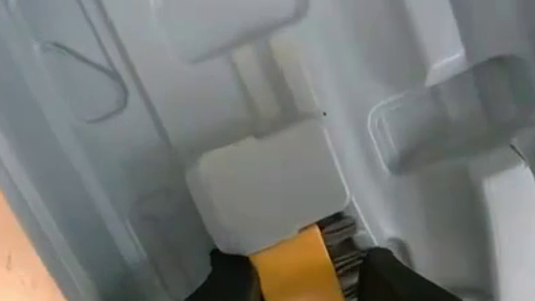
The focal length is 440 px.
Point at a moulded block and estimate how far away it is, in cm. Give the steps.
Location: (260, 190)
Edge pixels: (200, 213), (335, 164)
Apparent span = sqrt((335 - 200)**2 + (213 - 164)**2) = 144 px
True span ~ 3.1 cm
Distance from the camera = focal length * true span / apparent span = 440 * 3.1 / 144 = 9.5 cm
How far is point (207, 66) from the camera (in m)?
0.097
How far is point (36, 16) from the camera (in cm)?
9.3
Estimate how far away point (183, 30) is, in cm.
9.6
